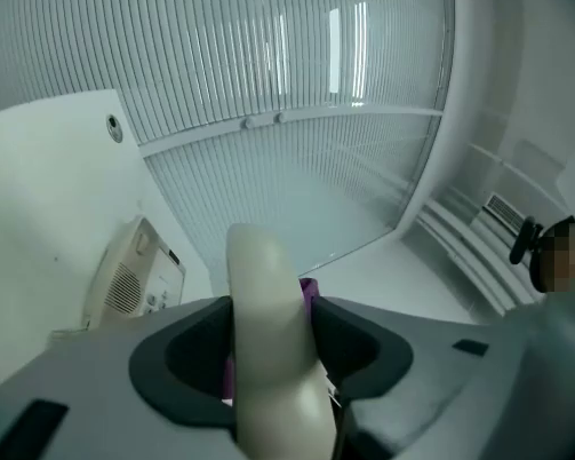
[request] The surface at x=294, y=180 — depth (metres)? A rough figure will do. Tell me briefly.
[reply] The range from the camera to the surface at x=294, y=180 is 0.69 m.
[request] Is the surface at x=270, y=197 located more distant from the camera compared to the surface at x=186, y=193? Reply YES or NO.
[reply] YES.
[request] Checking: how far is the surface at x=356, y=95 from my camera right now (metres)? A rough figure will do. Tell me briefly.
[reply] From the lens, the surface at x=356, y=95 is about 0.53 m away.
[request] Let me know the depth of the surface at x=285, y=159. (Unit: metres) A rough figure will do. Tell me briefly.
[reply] The surface at x=285, y=159 appears at a camera distance of 0.61 m.
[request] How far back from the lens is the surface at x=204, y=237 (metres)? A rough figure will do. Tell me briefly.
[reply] Along the camera's viewing axis, the surface at x=204, y=237 is 0.69 m out.
